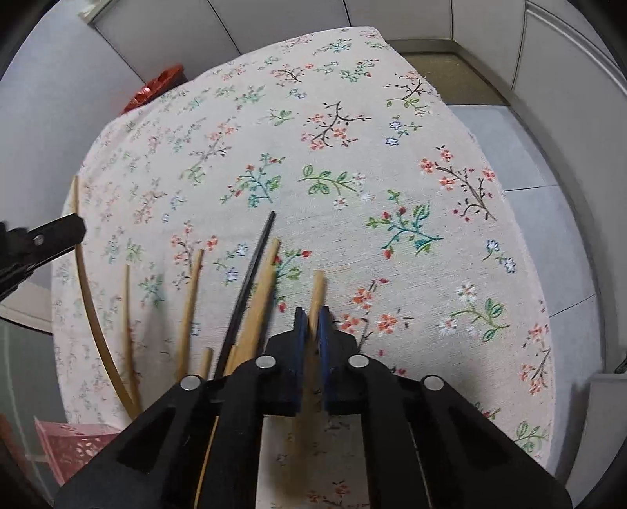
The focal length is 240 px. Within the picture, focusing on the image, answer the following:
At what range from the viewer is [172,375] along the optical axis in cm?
14.1

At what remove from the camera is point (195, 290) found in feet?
0.514

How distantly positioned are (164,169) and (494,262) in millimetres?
305

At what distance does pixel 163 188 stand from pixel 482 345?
289mm

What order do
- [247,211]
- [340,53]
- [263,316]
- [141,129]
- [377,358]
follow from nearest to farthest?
[377,358] → [263,316] → [247,211] → [340,53] → [141,129]

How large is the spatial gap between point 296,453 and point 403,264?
122 millimetres

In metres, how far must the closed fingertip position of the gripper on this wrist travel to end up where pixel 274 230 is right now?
0.063

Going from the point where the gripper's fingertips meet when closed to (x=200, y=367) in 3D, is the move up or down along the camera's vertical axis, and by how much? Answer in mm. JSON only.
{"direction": "down", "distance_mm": 38}

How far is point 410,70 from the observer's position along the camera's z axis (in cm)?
17.1

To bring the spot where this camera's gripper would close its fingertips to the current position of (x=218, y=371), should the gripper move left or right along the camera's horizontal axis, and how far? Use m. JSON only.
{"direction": "left", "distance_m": 0.061}

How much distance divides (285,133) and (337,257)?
0.115 meters

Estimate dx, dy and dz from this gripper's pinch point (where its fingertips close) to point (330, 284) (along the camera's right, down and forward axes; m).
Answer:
(0.008, -0.021, 0.002)

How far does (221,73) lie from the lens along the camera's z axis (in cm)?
26.2

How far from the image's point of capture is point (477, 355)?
0.094 metres

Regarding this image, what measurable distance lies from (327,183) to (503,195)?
0.117 metres

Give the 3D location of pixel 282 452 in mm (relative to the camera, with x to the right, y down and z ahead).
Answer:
(-18, 113, 104)

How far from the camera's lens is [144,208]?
0.209m

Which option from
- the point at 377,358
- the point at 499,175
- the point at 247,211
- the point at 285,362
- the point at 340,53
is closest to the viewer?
the point at 285,362

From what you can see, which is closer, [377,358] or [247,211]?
[377,358]

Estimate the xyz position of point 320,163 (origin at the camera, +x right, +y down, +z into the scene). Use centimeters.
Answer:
(0.5, -6.4, 15.9)

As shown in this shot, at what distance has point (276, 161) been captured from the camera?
0.171 m

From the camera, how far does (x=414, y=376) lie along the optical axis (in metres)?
0.101

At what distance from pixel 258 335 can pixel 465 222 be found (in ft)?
0.445

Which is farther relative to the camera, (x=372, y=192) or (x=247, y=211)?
(x=247, y=211)

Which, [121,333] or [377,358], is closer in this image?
[377,358]

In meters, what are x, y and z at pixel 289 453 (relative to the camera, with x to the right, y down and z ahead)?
(-0.013, 0.113, 0.103)

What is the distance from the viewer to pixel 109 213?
23.8 centimetres
